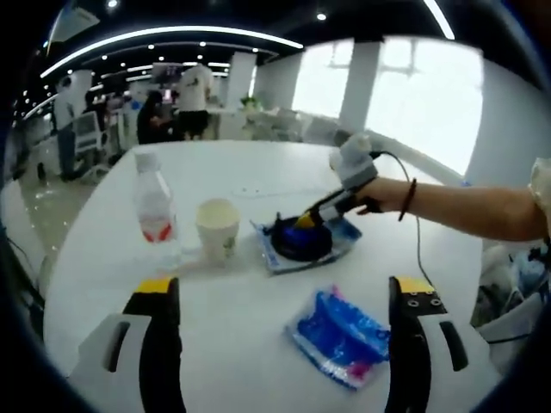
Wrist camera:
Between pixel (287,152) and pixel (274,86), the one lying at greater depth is pixel (274,86).
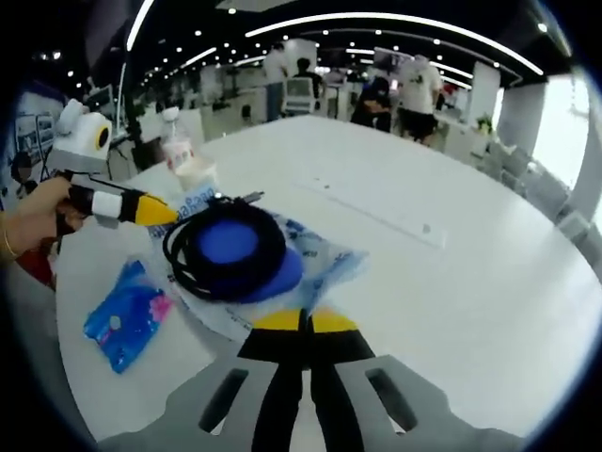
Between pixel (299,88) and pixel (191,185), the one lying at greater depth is pixel (299,88).
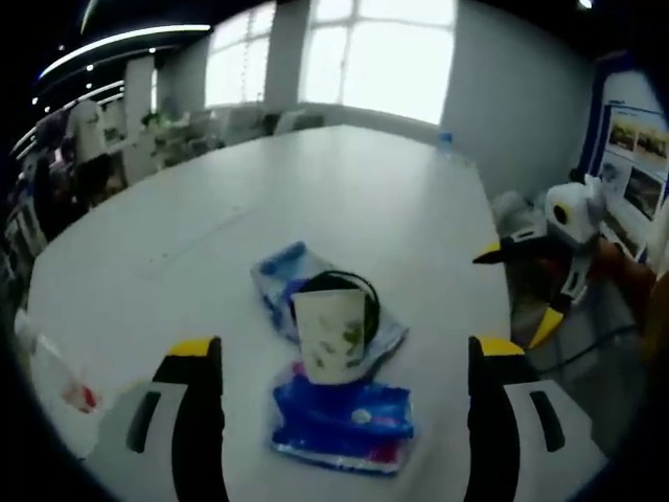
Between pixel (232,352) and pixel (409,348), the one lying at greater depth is pixel (409,348).
